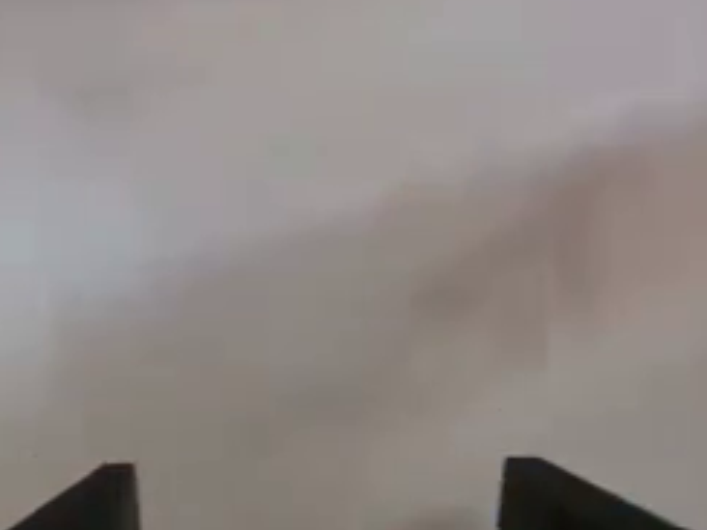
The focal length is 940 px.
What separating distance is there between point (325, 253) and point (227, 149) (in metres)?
0.031

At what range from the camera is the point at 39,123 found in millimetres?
189

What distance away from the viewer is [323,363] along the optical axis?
20.0cm

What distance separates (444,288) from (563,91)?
0.182ft

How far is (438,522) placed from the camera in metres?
0.203

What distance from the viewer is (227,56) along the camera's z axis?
20.4 cm

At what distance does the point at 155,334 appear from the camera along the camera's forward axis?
0.190 meters

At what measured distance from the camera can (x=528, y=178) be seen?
22.2cm

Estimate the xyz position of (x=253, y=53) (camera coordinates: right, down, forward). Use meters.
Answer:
(-0.022, -0.046, 0.206)

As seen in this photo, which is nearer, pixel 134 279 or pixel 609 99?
pixel 134 279

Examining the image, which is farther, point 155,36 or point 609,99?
point 609,99

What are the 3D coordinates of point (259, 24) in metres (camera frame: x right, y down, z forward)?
(-0.021, -0.052, 0.207)

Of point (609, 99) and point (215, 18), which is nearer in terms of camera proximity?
point (215, 18)

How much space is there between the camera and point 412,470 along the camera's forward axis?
0.665 ft

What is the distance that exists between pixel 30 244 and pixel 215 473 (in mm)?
60

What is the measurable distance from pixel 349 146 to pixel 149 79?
0.045m

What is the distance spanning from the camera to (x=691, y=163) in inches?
9.27

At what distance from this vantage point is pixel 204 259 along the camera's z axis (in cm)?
19.6

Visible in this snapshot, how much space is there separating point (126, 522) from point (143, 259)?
0.350ft

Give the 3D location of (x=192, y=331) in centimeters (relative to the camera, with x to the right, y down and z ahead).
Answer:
(-3.4, 1.4, 19.3)
